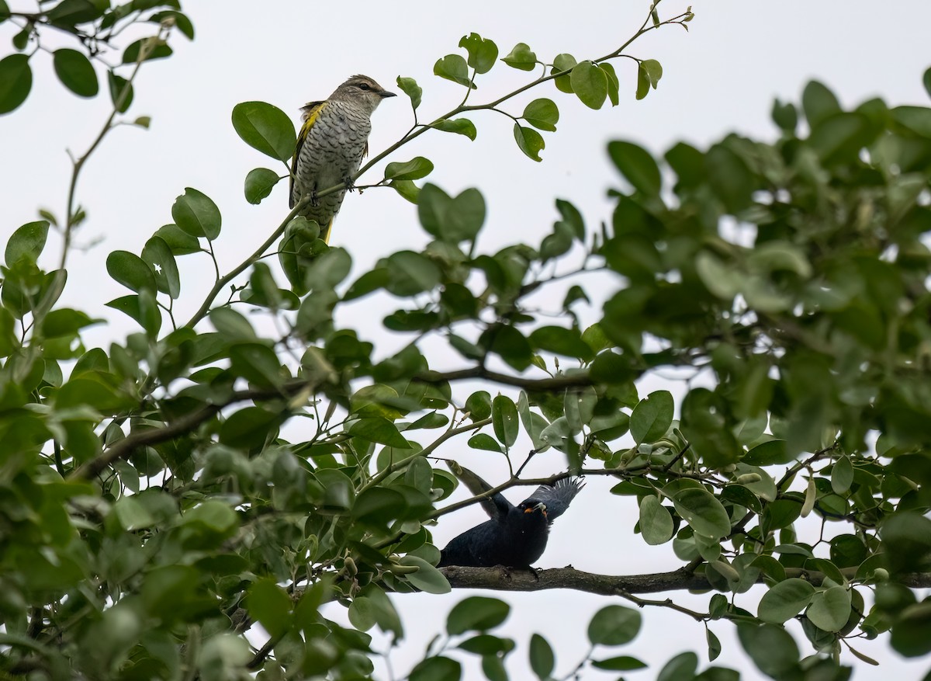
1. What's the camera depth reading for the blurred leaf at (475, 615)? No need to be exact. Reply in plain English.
It's roughly 1.3 m from the lens.
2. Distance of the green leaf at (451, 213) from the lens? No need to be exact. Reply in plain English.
Looks like 1.3 m.
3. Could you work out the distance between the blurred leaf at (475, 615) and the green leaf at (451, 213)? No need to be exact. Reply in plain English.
About 0.4 m apart.
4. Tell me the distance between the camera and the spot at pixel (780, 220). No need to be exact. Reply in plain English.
About 1.2 m from the camera.
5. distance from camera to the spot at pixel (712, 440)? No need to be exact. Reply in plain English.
About 1.3 m.
